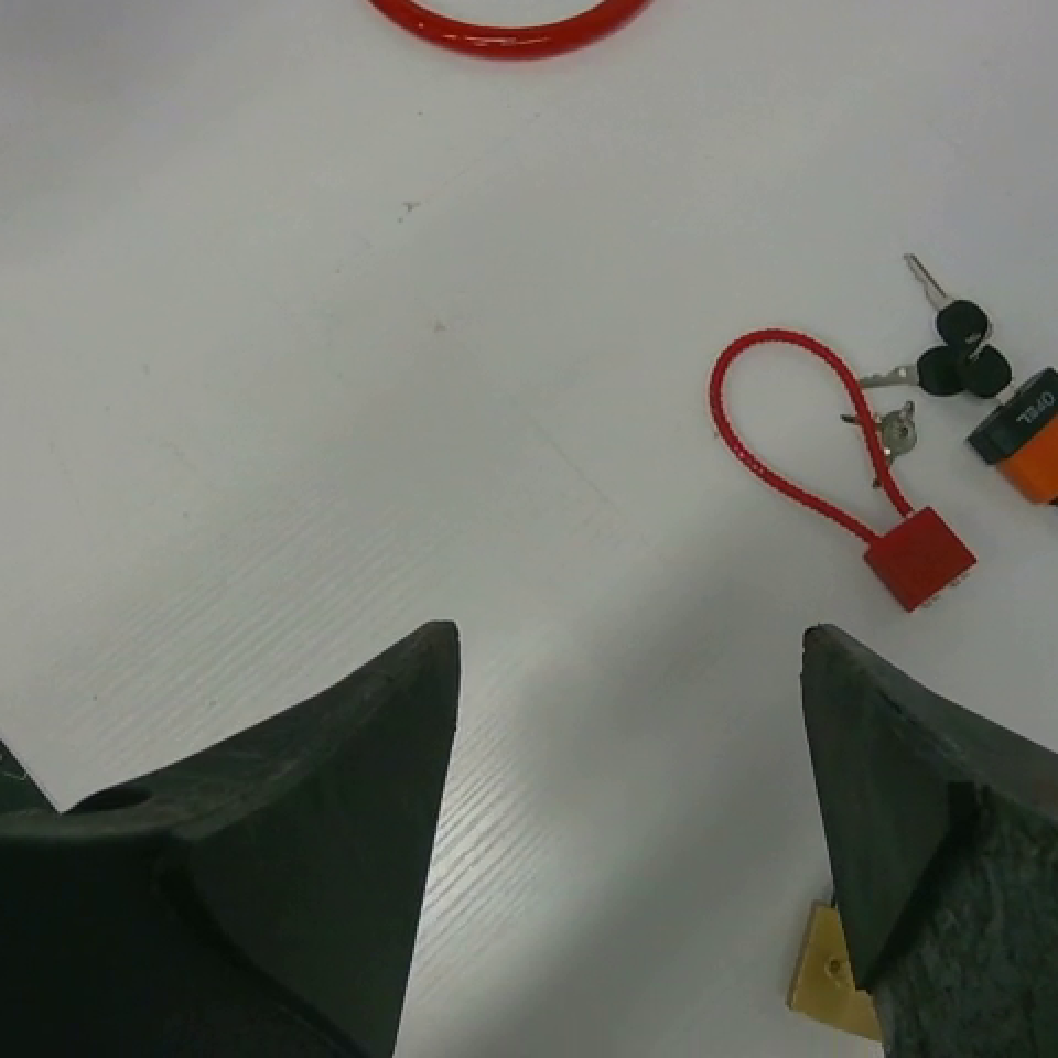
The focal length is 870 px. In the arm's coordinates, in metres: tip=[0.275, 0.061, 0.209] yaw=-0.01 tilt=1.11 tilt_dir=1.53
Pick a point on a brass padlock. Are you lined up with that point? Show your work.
Brass padlock: at (825, 992)
Spot straight below the gripper: (604, 704)
Gap right in the image ~ 0.082 m
Gap up in the image ~ -0.105 m
Image right, in the arm's axes = (cos(yaw), sin(yaw)) = (cos(-0.01), sin(-0.01)) = (1.000, -0.010)
Image up, in the arm's axes = (-sin(yaw), cos(yaw)) = (0.010, 1.000)
Move = gap right * image right + gap up * image up = 0.082 * (1.000, -0.010) + (-0.105) * (0.010, 1.000) = (0.081, -0.106) m
New position = tip + move = (0.275, 0.061) + (0.081, -0.106) = (0.356, -0.045) m
Distance to move = sqrt(0.081**2 + (-0.106)**2) = 0.133 m
Lined up (within 0.02 m)? 0.133 >= 0.02, so no
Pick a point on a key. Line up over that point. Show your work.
Key: at (962, 325)
Spot straight below the gripper: (604, 704)
Gap right in the image ~ 0.159 m
Gap up in the image ~ 0.168 m
Image right, in the arm's axes = (cos(yaw), sin(yaw)) = (cos(-0.01), sin(-0.01)) = (1.000, -0.010)
Image up, in the arm's axes = (-sin(yaw), cos(yaw)) = (0.010, 1.000)
Move = gap right * image right + gap up * image up = 0.159 * (1.000, -0.010) + 0.168 * (0.010, 1.000) = (0.161, 0.166) m
New position = tip + move = (0.275, 0.061) + (0.161, 0.166) = (0.436, 0.227) m
Distance to move = sqrt(0.161**2 + 0.166**2) = 0.231 m
Lined up already (within 0.02 m)? 0.231 >= 0.02, so no
